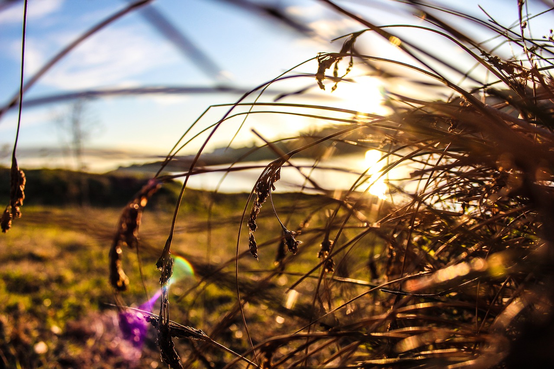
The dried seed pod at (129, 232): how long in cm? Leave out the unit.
5.0

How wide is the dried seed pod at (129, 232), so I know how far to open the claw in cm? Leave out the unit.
0.9

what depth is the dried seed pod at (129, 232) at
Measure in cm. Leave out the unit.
21.1

